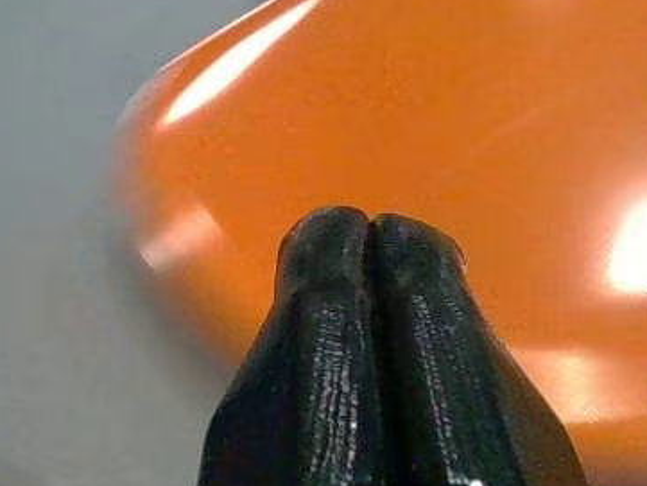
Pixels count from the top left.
Operator: Depth of point [418, 316] from the viewer (centimetres)? Round it. Number only.
Robot: 7
Operator: Compare the depth of point [328, 20] and point [414, 370]. Which is farther?
Robot: point [328, 20]
Operator: From where this photo was taken, how far away is point [135, 230] (centimetres)? Round it. Number only.
Robot: 23
Operator: For this image, is the camera closer to point [239, 155] or not, when compared with point [422, 390]? Answer yes or no.
Robot: no
Operator: How far away from the viewer does point [285, 268] sit (centimetres)? Round it. Number only.
Robot: 9
Operator: Could you work out the distance between point [422, 390] and point [285, 268] (centimetres)? Round it. Number only.
Robot: 3
